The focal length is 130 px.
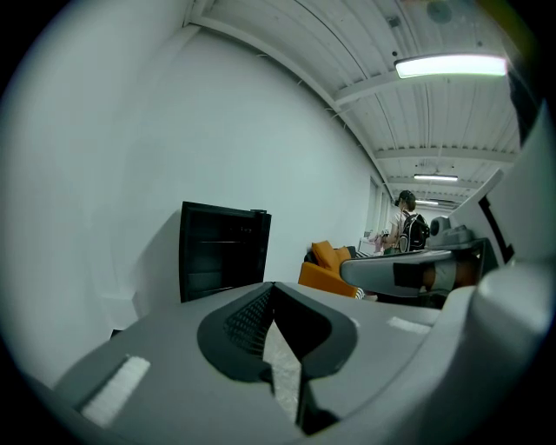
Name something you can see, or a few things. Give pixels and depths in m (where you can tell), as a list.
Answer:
- backpack (410, 230)
- fridge (221, 247): 0.836 m

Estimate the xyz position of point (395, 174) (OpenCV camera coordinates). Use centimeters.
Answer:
(388.1, -152.2, 328.6)

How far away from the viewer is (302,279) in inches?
58.14

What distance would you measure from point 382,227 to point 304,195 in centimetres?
488.0

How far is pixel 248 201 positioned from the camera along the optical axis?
1.014 m

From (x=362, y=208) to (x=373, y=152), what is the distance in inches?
56.23

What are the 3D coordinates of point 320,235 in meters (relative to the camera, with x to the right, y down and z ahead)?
(0.564, 0.199, 1.657)

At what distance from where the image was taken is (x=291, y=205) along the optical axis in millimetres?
1289

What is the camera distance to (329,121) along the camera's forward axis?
1.603 metres

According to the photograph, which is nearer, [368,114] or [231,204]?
[231,204]

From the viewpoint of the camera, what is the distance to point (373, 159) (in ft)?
8.548

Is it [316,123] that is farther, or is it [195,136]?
[316,123]

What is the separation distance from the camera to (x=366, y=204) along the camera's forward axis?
108.82 inches

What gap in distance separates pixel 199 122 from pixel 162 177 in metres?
0.457

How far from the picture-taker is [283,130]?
1.134 metres

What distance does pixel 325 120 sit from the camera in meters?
1.536

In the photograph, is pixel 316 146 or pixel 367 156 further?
pixel 367 156

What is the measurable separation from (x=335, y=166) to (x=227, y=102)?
1.584 m
